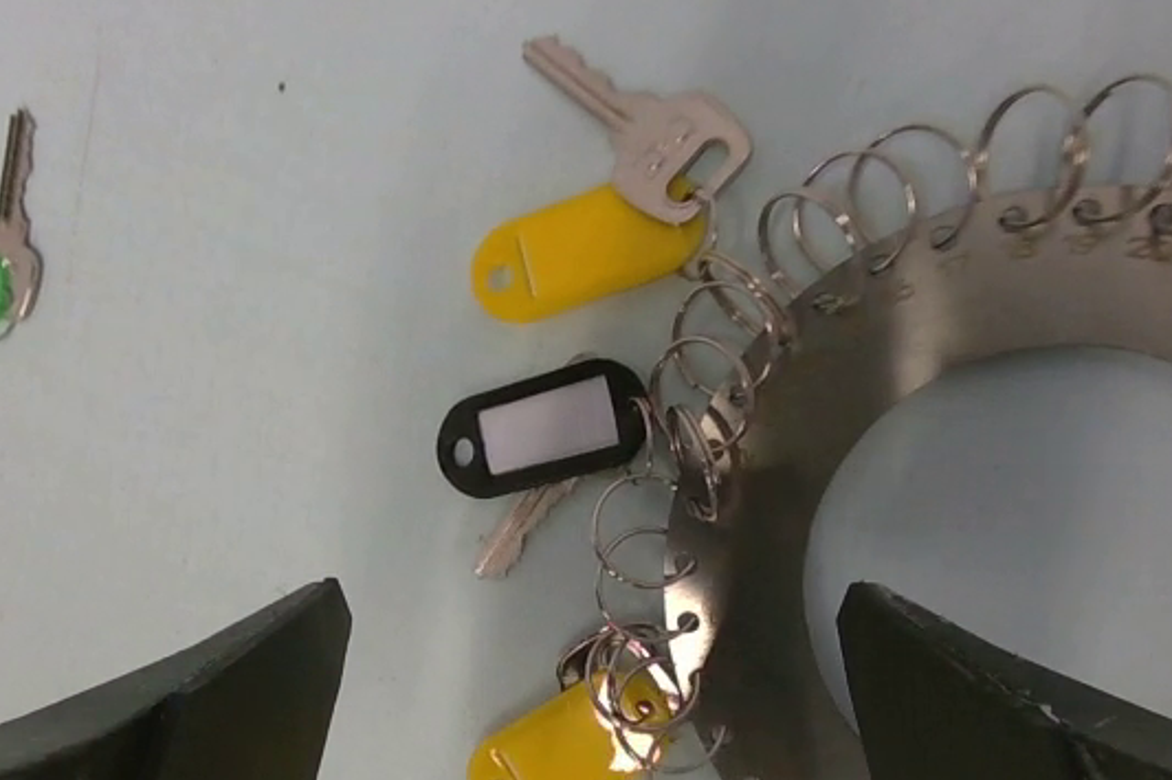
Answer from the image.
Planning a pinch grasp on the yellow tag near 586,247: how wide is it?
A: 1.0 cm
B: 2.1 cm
B
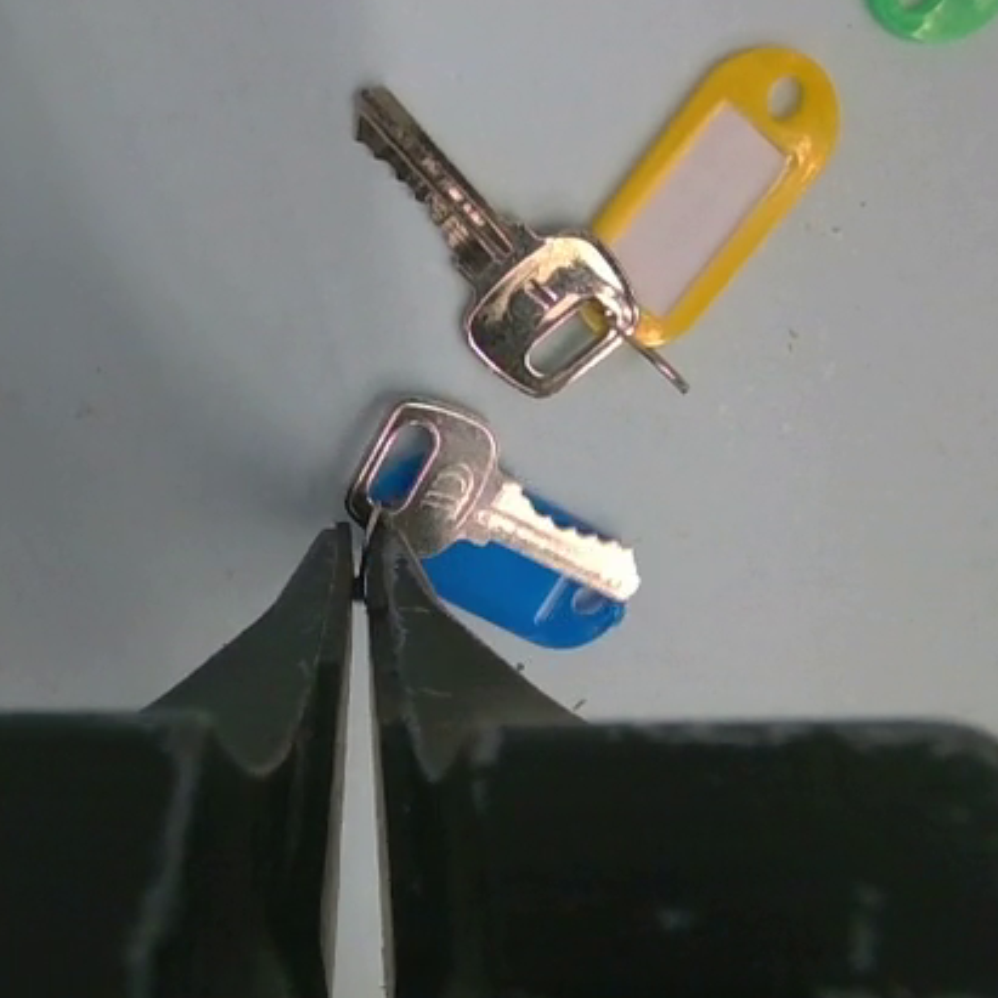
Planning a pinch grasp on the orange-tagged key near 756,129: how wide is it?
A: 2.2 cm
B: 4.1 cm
A
